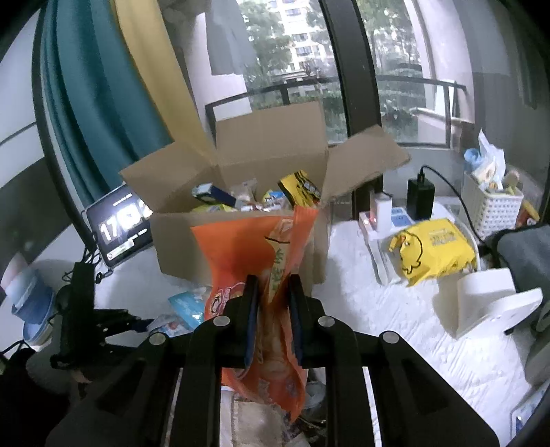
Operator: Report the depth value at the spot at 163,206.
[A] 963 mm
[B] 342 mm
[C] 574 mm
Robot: B
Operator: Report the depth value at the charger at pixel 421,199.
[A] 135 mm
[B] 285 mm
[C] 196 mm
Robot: B
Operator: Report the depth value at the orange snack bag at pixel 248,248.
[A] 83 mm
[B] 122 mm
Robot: B
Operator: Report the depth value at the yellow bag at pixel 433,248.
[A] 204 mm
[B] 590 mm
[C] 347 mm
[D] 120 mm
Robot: A
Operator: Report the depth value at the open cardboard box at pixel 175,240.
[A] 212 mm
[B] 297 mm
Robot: B
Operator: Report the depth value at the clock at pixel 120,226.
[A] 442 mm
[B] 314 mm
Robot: A
